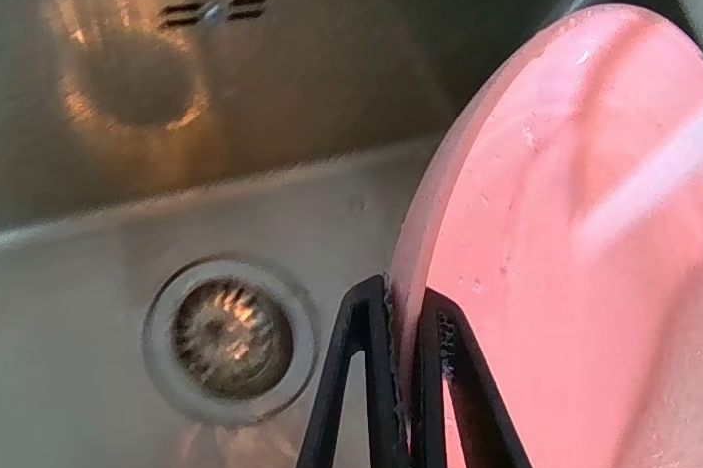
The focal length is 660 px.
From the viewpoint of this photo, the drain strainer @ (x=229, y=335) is 447mm away.
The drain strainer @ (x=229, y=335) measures 116mm across.
